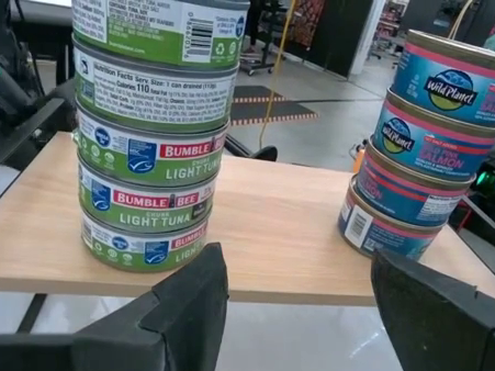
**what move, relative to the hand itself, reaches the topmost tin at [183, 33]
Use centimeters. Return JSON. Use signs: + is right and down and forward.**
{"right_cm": -4.7, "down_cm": -6.9, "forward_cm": 6.6}

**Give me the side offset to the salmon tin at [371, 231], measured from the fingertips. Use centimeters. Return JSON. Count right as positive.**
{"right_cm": 6.9}

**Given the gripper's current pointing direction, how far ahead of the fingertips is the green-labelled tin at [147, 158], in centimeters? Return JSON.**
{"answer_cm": 7.2}

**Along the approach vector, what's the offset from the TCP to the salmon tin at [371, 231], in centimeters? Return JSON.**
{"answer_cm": 15.9}

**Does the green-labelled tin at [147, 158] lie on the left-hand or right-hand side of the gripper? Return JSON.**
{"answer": "left"}

